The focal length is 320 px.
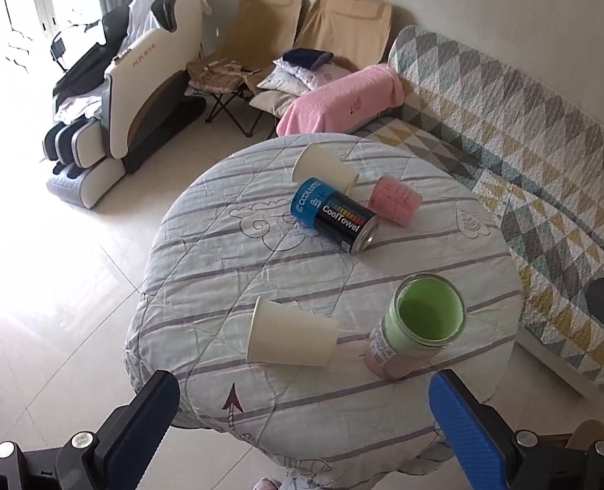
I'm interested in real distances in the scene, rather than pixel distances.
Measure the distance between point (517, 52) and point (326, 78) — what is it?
92.5 cm

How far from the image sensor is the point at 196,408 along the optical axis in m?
0.328

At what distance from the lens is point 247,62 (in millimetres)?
1808

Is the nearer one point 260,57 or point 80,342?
point 80,342

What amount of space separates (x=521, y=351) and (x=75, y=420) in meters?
1.828

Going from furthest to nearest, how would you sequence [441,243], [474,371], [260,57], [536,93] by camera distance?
[260,57], [536,93], [441,243], [474,371]

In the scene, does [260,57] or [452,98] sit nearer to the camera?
[452,98]

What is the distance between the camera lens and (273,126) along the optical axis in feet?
6.258

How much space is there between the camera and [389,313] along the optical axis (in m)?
0.254

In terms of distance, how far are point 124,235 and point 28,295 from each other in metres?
0.644

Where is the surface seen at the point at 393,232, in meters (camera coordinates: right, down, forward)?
(0.136, -0.020, 0.459)

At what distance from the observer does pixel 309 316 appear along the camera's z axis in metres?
0.318

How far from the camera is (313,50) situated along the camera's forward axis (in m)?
1.422

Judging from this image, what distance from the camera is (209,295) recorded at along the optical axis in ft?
1.275

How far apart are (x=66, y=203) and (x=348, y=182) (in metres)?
1.864

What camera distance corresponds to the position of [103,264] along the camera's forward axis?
128.7 centimetres

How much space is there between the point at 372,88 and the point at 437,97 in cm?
30.9

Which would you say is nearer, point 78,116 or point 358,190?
point 358,190

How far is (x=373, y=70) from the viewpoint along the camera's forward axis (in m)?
1.219

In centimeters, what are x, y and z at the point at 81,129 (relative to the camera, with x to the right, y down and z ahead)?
(-111.8, -63.3, 126.2)

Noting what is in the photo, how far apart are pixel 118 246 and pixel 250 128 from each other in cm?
106.5

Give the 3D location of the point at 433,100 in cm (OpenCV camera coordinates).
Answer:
(57.3, -65.5, 121.4)

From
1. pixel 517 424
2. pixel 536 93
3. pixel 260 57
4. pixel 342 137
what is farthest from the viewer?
pixel 260 57
